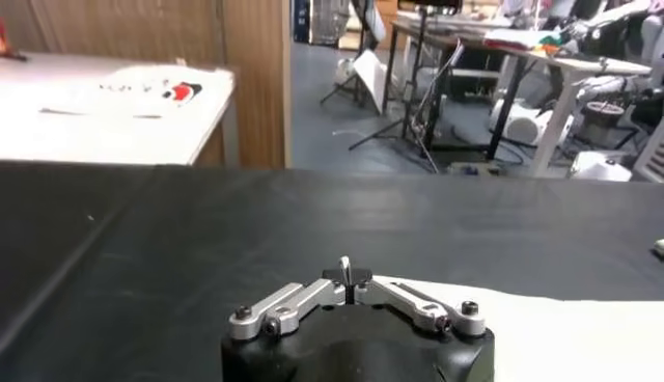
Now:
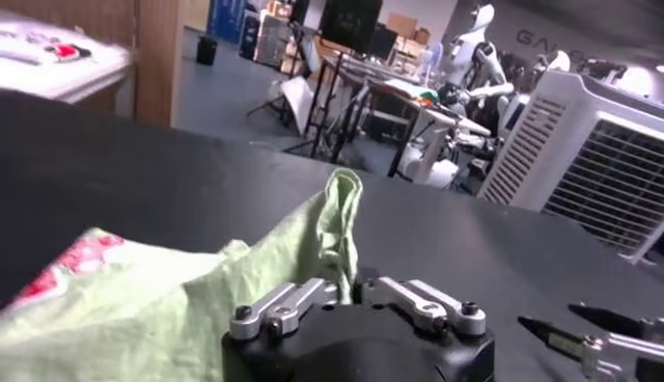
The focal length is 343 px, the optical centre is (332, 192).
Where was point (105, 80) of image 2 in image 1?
[220, 113]
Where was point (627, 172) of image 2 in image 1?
out of view
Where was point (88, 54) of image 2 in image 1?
[200, 88]
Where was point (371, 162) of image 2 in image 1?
[463, 130]
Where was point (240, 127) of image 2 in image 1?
[318, 117]
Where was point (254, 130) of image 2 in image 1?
[333, 117]
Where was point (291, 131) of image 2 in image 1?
[369, 111]
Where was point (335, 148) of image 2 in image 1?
[429, 124]
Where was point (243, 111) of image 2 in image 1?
[316, 100]
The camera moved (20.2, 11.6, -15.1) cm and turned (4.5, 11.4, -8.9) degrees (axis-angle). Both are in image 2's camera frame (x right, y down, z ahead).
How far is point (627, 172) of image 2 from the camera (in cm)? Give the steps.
Match in image 1: out of view, so can't triangulate
Depth ≈ 122.9 cm
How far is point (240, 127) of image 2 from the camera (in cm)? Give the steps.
Match in image 1: (318, 117)
Lens distortion: small
With the camera's turn undone = (318, 117) rotated by (-4.5, -11.4, 8.9) degrees = (259, 137)
Shift in x = 259 - 240 = 19 px
Pixels from centre = 259 - 332 = -73 px
Depth = (focal length × move right - pixels from centre × move ahead) / shift = (343 × 20.2 - (-73) × (-15.1)) / 19 = (6928.6 - 1102.3) / 19 = 5826.3 / 19 = 306.6 cm
